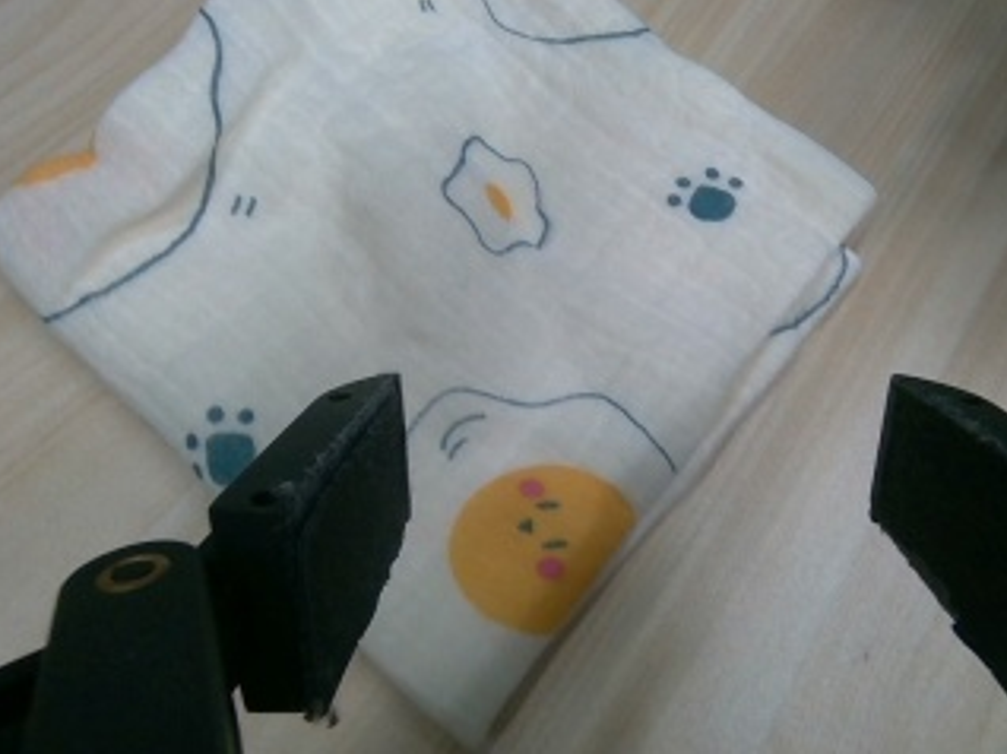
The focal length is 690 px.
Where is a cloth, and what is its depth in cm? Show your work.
Location: (435, 188)
Endpoints: (161, 60), (688, 481)
Apparent size = sqrt((688 - 161)^2 + (481 - 60)^2) = 675 px
Real size: about 14.6 cm
Depth = focal length * real size / apparent size = 690 * 14.6 / 675 = 14.9 cm
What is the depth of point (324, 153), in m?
0.156
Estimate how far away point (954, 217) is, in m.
0.188
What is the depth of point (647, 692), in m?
0.137
